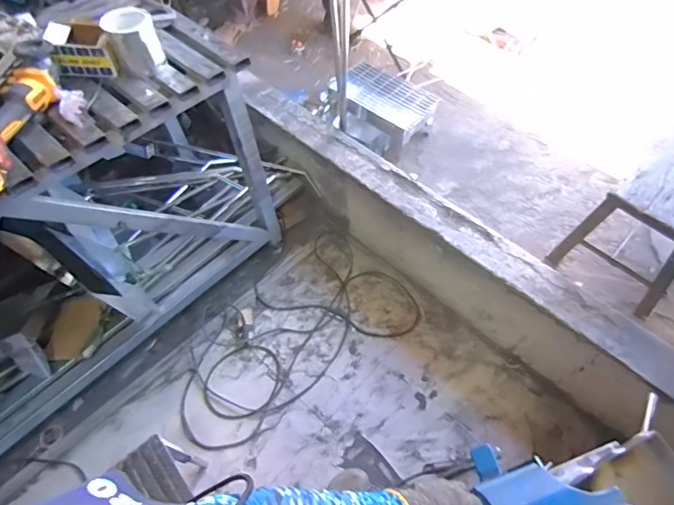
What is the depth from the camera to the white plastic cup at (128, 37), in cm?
101.3
